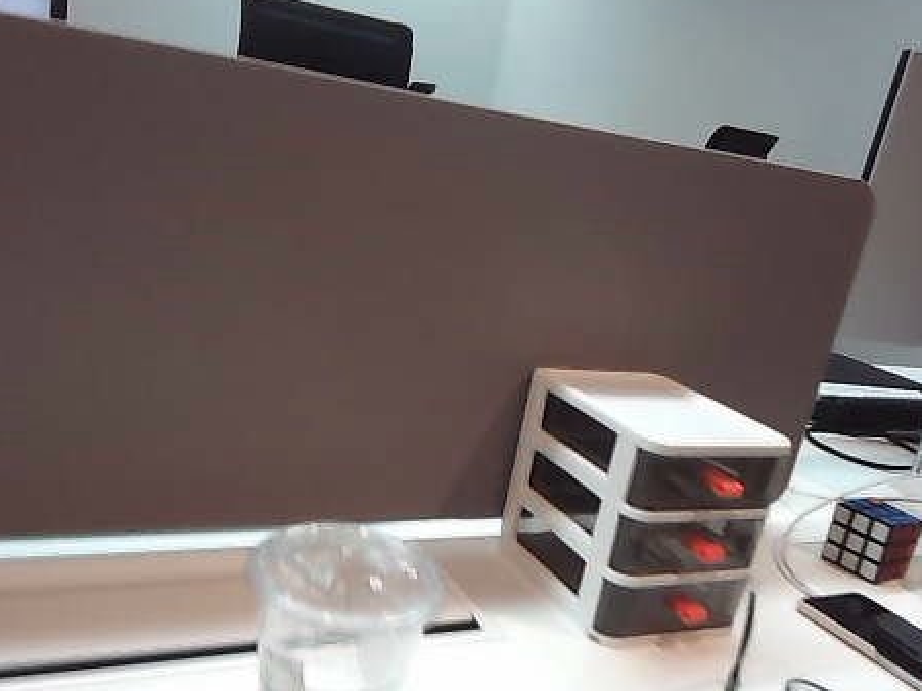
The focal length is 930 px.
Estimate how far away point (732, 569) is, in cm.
68.7
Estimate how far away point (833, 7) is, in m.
3.55
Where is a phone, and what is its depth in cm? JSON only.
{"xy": [914, 653], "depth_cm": 71.3}
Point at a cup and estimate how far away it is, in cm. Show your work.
Position in the image: (340, 657)
Opposite edges: (258, 666), (409, 666)
Size in the image = 409 - 258 = 151 px
Real size ≈ 7.1 cm
Depth = focal length * real size / size in the image = 930 * 7.1 / 151 = 43.7 cm
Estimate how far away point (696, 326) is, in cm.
80.4
